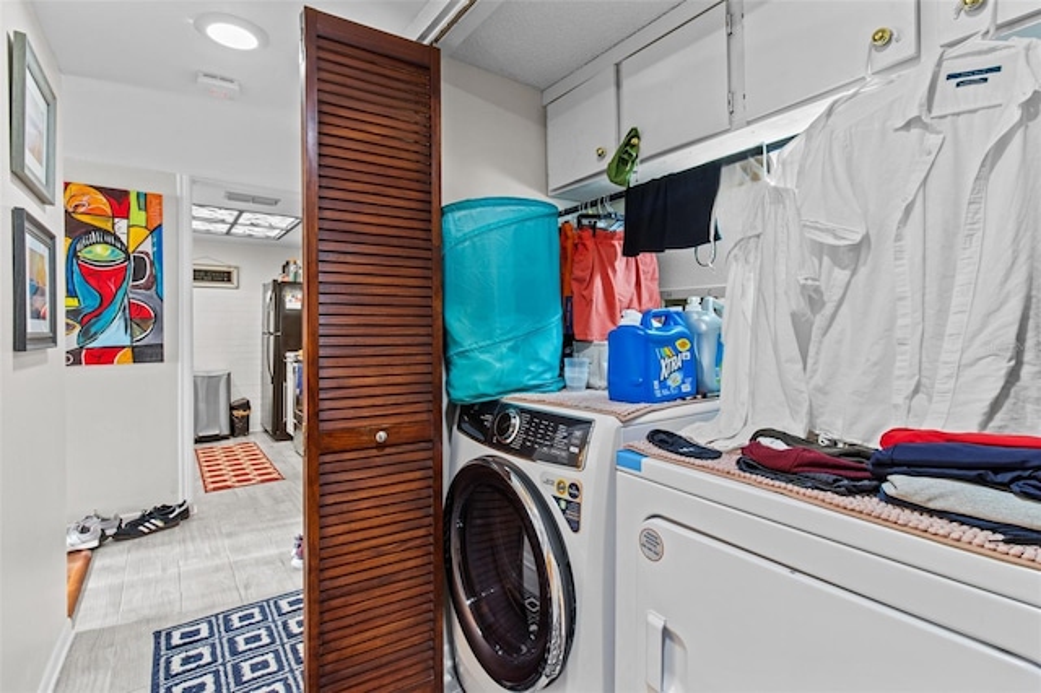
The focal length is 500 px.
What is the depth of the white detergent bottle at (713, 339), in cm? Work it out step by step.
Opposite edges: (713, 297), (711, 395)
True size ≈ 32.9 cm
Size in the image = sqrt((713 - 711)^2 + (395 - 297)^2) = 98 px
Depth = focal length * true size / size in the image = 500 * 32.9 / 98 = 167.9 cm
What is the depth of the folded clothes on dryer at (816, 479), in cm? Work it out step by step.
Opposite edges: (736, 464), (879, 491)
True size ≈ 26.6 cm
Size in the image = sqrt((879 - 736)^2 + (491 - 464)^2) = 146 px
Depth = focal length * true size / size in the image = 500 * 26.6 / 146 = 91.1 cm
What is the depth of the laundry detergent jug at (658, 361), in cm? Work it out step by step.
Opposite edges: (652, 308), (652, 403)
True size ≈ 28.9 cm
Size in the image = 403 - 308 = 95 px
Depth = focal length * true size / size in the image = 500 * 28.9 / 95 = 152.1 cm
